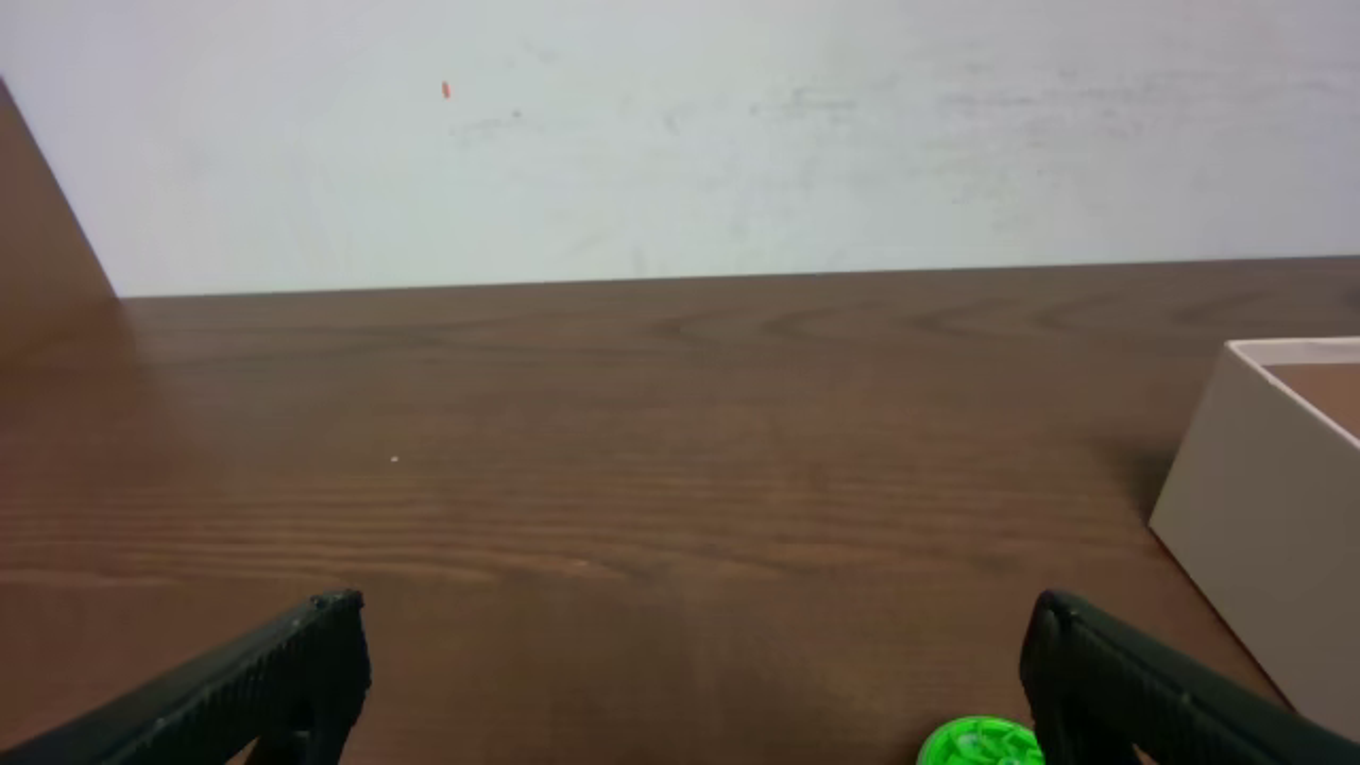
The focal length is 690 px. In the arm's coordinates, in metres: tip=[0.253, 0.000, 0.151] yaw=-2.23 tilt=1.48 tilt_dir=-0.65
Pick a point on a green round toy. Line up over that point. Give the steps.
Green round toy: pixel (993, 736)
Spot straight below the gripper: below the picture
Gap right in the picture ≈ 0.097 m
Gap up in the picture ≈ 0.069 m
Picture right, in the arm's axes = (cos(yaw), sin(yaw)) = (cos(-2.23), sin(-2.23)) = (-0.612, -0.790)
Picture up, in the arm's axes = (-sin(yaw), cos(yaw)) = (0.790, -0.612)
Move = gap right × picture right + gap up × picture up = 0.097 × (-0.612, -0.790) + 0.069 × (0.790, -0.612) = (-0.005, -0.119) m
Target = tip + move = (0.253, 0.000) + (-0.005, -0.119) = (0.248, -0.119) m
Length of the move = √((-0.005)² + (-0.119)²) = 0.119 m
Lined up already (within 0.02 m)? 0.119 ≥ 0.02, so no
